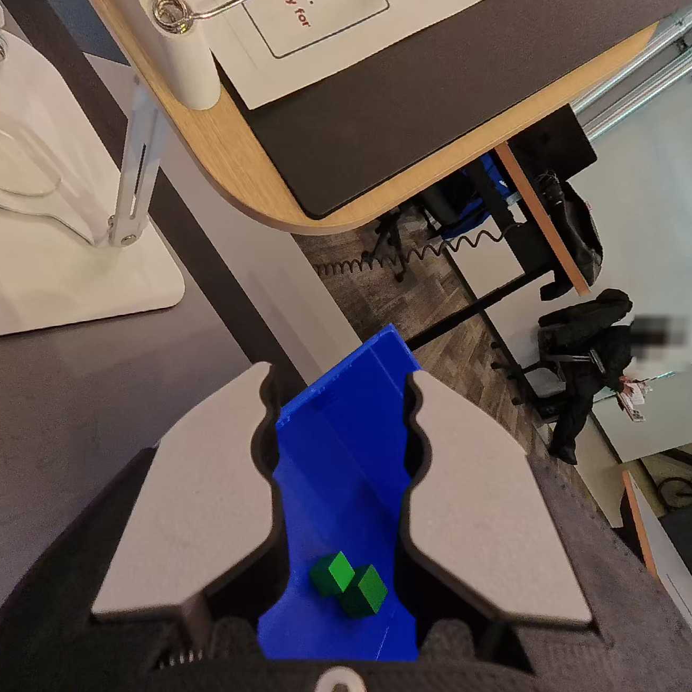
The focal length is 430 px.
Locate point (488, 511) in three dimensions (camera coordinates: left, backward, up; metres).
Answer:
(-0.026, -0.076, -0.031)

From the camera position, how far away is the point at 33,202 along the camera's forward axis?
0.267m

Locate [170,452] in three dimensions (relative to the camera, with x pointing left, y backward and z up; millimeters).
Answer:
(38, -89, -24)

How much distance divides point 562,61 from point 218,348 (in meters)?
0.265

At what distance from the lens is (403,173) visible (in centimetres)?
17.8

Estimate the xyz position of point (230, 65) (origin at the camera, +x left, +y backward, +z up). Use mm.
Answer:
(41, -164, 97)

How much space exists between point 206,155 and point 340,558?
25.5 centimetres

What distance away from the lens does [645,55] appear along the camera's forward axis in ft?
11.170

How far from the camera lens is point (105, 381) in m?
0.250

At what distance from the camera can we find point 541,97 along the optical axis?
0.198 metres

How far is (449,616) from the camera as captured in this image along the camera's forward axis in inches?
2.54

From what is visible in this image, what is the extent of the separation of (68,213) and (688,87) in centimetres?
457.2

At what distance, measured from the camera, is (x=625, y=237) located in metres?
3.850

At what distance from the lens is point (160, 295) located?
0.313 m

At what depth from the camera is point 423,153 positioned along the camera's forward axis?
0.179 meters

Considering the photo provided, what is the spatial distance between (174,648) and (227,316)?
0.321 meters

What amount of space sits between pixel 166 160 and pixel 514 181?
1.245 meters
